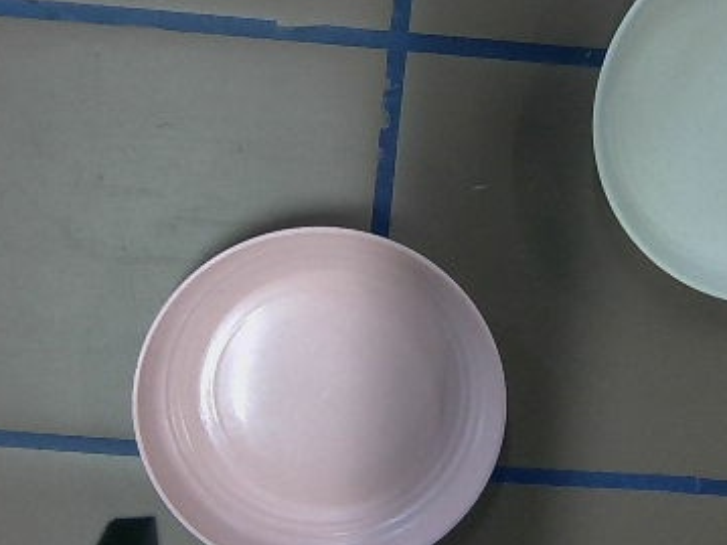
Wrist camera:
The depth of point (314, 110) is 0.49 meters.
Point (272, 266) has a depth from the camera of 0.51 meters.
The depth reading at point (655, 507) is 0.56 meters.
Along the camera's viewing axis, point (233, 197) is 0.51 meters out.
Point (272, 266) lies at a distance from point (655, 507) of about 0.26 meters.
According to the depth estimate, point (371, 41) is 0.48 meters from the camera.
